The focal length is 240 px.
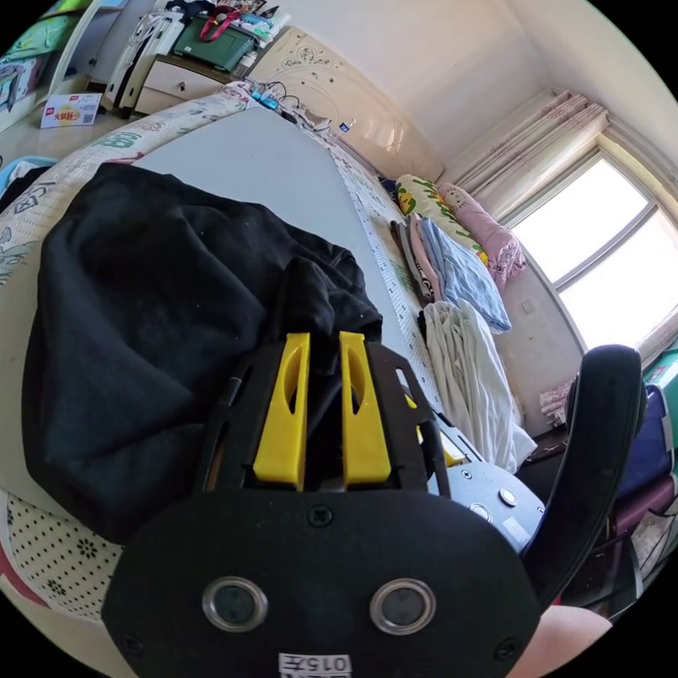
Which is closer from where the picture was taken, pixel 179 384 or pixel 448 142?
pixel 179 384

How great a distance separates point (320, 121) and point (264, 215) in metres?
1.802

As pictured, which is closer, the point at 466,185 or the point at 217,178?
the point at 217,178

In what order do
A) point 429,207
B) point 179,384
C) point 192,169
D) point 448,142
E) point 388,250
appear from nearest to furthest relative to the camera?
point 179,384 < point 192,169 < point 388,250 < point 429,207 < point 448,142

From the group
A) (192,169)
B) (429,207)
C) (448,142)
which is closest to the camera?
(192,169)

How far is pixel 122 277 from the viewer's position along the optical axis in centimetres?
11.4

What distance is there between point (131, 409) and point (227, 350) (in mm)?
71

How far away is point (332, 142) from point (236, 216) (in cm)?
189.6

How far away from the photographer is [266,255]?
212 millimetres

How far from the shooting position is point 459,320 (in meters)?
0.534

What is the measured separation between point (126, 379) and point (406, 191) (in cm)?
209.3

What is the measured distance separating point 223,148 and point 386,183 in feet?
6.241

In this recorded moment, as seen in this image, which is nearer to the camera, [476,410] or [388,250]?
[476,410]

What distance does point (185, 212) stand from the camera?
0.169m

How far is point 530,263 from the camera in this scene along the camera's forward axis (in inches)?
61.01

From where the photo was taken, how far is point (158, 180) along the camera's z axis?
170 millimetres

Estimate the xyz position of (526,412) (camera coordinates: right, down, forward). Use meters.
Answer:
(1.385, 0.550, 1.379)

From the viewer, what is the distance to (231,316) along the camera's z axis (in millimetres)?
151

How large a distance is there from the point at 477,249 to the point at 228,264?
5.297 ft

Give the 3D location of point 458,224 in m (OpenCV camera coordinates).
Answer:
(0.866, -0.806, 1.453)

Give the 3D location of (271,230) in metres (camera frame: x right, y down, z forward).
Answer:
(-0.075, -0.121, 0.240)

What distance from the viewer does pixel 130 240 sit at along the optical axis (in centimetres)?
12.3

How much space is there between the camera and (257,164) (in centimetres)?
41.4
